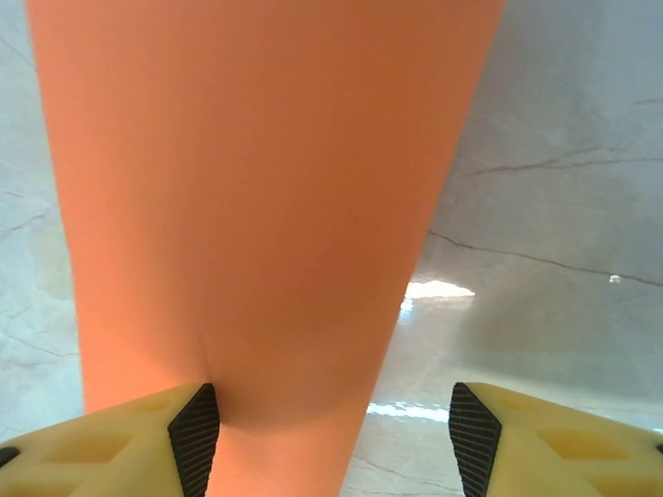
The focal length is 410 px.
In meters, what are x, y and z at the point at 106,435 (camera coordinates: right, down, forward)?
(-0.038, 0.032, 0.070)

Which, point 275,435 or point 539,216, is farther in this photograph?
point 275,435

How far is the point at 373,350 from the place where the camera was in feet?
0.352

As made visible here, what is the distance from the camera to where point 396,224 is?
90 mm

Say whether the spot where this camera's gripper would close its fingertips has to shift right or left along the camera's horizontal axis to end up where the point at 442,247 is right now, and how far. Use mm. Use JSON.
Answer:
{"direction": "right", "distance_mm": 24}

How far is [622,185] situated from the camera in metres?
0.073

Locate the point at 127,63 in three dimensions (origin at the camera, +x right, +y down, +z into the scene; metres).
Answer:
(-0.044, -0.042, 0.090)

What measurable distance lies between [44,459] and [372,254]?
7.0 centimetres

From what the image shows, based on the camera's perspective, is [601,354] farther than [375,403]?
No

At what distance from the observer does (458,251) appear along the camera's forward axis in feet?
0.290

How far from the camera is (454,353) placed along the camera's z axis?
0.100 m

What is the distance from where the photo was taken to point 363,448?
12.8 centimetres

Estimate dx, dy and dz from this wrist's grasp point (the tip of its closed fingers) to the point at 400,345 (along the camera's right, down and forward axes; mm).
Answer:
(18, -10, 12)

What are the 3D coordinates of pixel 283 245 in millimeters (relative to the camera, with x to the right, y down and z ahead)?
(-10, -1, 98)

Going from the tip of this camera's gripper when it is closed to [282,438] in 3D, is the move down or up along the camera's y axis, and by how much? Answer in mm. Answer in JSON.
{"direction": "down", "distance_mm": 23}

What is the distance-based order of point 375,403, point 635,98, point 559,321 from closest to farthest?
point 635,98 → point 559,321 → point 375,403

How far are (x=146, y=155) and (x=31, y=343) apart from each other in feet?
0.401

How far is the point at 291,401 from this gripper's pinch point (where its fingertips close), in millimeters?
29

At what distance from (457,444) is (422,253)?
4.3cm

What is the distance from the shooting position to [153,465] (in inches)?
2.50

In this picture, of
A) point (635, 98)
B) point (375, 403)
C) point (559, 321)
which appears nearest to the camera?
point (635, 98)

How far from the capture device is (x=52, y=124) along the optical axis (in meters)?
0.109

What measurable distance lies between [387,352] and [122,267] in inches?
3.11

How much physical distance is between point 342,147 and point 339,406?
75mm

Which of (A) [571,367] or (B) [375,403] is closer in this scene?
(A) [571,367]

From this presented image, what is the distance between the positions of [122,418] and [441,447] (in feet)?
0.283

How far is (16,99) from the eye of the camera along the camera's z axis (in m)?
0.112
